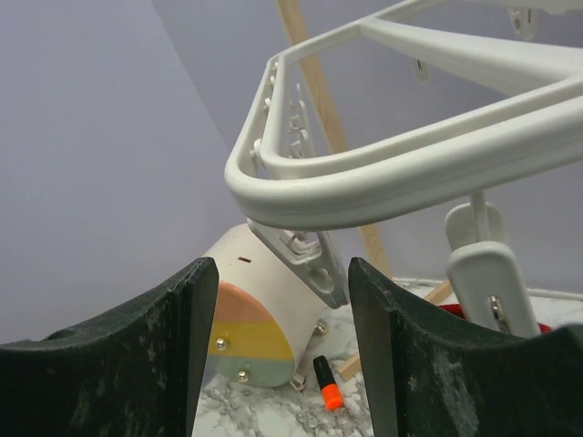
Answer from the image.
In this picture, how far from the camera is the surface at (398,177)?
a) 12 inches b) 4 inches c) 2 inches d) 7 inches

b) 4 inches

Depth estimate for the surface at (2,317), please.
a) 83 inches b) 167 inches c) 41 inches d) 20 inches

d) 20 inches

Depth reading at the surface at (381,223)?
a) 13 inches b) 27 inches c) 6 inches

b) 27 inches

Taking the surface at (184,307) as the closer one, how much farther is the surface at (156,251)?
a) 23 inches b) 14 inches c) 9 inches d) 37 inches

a) 23 inches

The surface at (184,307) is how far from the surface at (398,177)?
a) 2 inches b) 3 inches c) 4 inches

b) 3 inches

